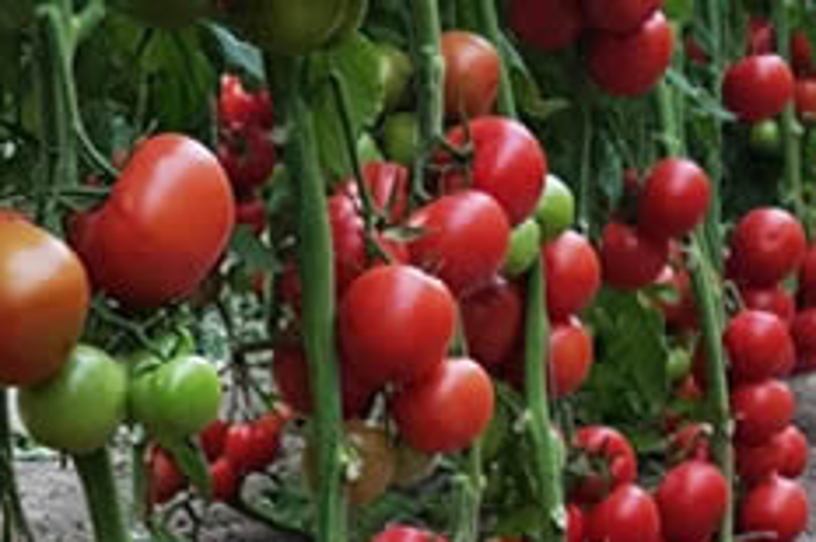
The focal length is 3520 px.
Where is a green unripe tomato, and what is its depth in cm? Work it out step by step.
Location: (78, 403)
Edges: (36, 438), (120, 365)
Apparent size = √((120 − 36)² + (438 − 365)²) = 111 px
True size ≈ 5.0 cm
Depth = focal length × true size ÷ apparent size = 3520 × 5.0 ÷ 111 = 158.6 cm
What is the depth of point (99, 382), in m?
1.579
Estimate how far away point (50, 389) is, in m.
1.579
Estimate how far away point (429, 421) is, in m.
1.937
